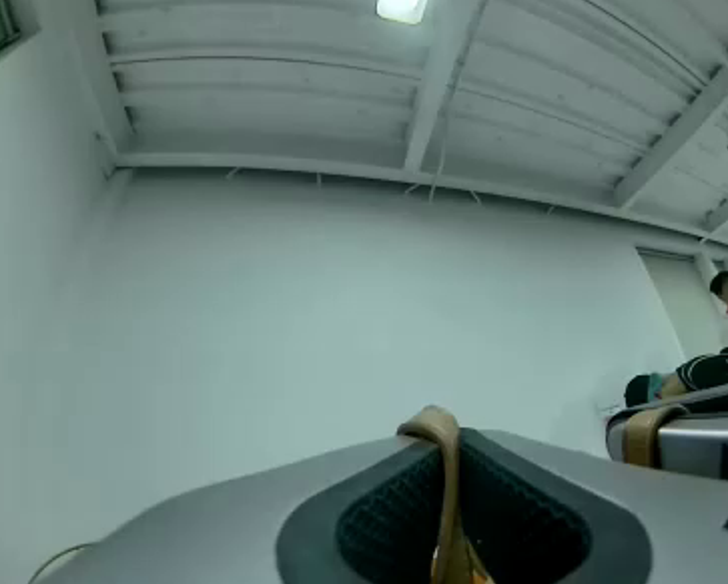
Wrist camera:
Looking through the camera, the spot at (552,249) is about 2.15 meters away.
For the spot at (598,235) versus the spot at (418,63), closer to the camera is the spot at (418,63).
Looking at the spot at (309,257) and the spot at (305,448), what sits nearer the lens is the spot at (305,448).
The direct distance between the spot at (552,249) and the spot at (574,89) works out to 1.29 meters.
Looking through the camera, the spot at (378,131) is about 2.10 meters away.
